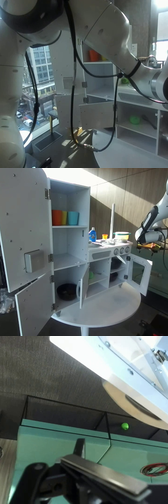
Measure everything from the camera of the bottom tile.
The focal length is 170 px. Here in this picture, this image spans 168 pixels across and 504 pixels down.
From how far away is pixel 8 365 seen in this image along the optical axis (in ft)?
4.52

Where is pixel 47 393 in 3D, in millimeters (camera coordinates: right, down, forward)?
(-326, -238, 1594)

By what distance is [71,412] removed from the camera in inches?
70.34

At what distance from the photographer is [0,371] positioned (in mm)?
1413

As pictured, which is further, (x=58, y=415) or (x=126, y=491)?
(x=58, y=415)

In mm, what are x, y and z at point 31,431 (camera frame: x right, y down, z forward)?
(-405, 89, 1378)

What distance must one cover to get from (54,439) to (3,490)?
863 mm

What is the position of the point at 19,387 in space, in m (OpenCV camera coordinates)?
(-0.551, -0.278, 1.545)

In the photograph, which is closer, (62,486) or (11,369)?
(62,486)

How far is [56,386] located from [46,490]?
1469 millimetres

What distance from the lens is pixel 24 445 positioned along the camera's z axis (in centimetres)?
144.9

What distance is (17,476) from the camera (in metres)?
1.65

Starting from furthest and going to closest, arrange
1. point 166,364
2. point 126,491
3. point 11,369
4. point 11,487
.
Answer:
point 11,487 → point 11,369 → point 166,364 → point 126,491

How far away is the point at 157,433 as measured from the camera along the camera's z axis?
79.37 inches

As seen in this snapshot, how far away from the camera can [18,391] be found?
1.57 metres

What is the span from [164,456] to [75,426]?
1032mm

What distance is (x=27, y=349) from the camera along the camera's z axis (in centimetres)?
127.1

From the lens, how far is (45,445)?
1.47m

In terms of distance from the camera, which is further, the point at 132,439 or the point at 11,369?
the point at 132,439

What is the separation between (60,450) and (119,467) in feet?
2.51

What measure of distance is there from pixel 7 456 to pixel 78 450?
2.10 m

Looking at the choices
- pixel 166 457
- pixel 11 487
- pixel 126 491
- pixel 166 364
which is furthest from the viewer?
pixel 166 457

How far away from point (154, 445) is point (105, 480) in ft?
6.31
